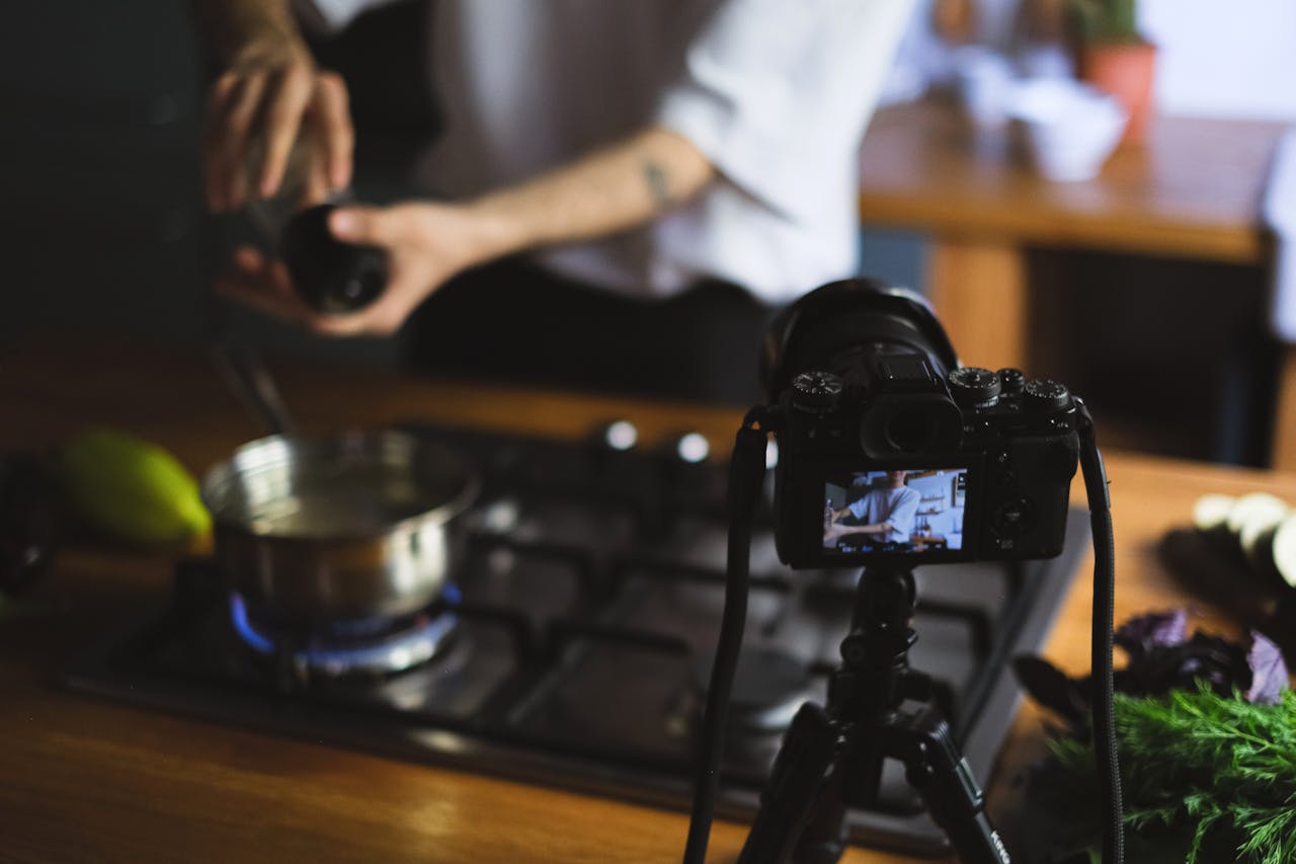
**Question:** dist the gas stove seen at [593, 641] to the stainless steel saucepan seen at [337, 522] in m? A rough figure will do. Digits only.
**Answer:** 0.2

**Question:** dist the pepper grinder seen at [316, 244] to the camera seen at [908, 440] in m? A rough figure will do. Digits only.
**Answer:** 0.5

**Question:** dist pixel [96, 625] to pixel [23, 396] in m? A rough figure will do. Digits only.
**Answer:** 0.4

